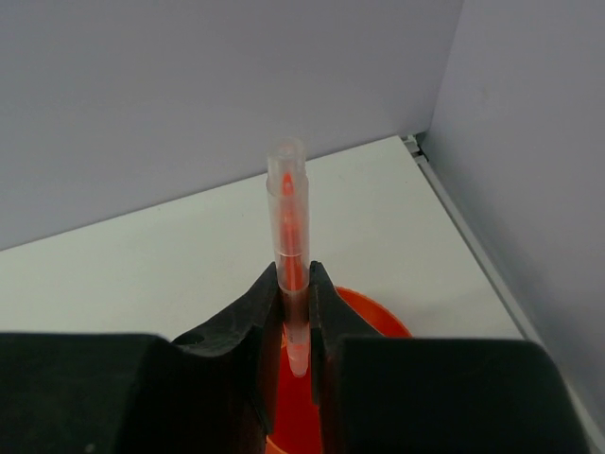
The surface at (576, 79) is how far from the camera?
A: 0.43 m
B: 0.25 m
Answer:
B
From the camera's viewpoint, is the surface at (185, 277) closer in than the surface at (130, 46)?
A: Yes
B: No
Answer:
B
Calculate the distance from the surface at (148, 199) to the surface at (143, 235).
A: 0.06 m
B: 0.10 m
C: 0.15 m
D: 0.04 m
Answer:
D
